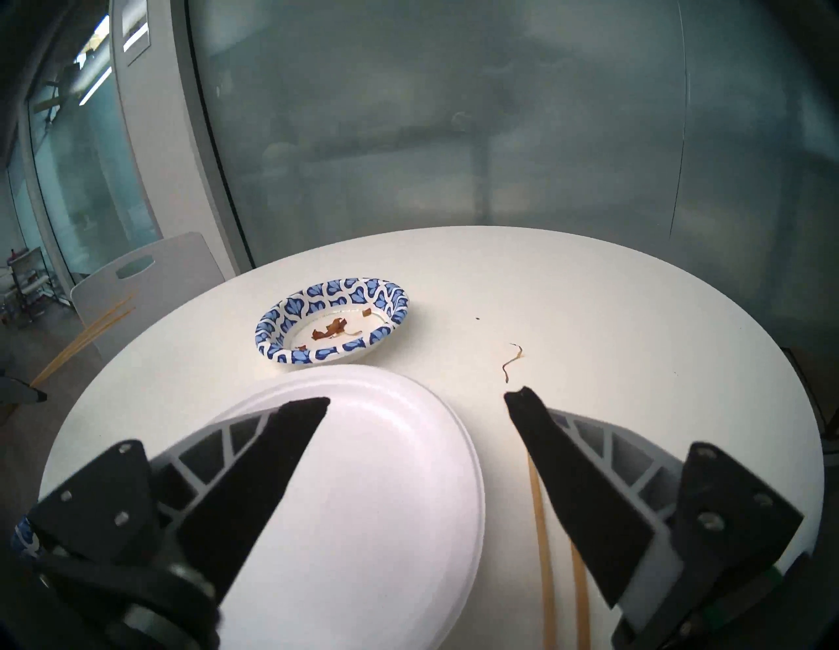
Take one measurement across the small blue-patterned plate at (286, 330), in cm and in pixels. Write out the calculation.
Actual span ≈ 17.5 cm
Edge pixels: (255, 331), (407, 310)
Apparent span = sqrt((407 - 255)^2 + (331 - 310)^2) = 153 px
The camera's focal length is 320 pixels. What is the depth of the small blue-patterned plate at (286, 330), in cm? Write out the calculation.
Depth = focal length * actual span / apparent span = 320 * 17.5 / 153 = 36.6 cm
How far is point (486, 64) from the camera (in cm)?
62.5
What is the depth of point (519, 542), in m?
0.176
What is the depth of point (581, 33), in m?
0.517
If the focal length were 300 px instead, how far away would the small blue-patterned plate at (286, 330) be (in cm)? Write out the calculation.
Depth = focal length * actual span / apparent span = 300 * 17.5 / 153 = 34.3 cm
